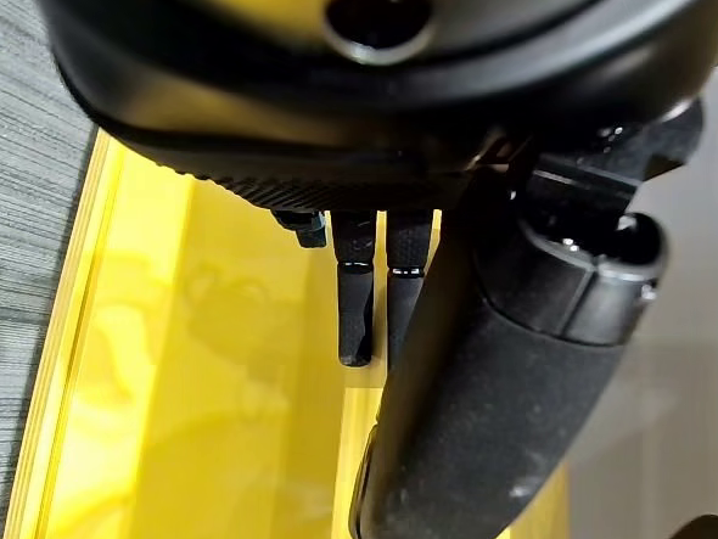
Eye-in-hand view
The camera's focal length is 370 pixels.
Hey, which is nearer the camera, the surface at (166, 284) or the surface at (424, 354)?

the surface at (424, 354)

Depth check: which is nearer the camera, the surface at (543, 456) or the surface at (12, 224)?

the surface at (543, 456)

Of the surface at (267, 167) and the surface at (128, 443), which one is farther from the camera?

the surface at (128, 443)

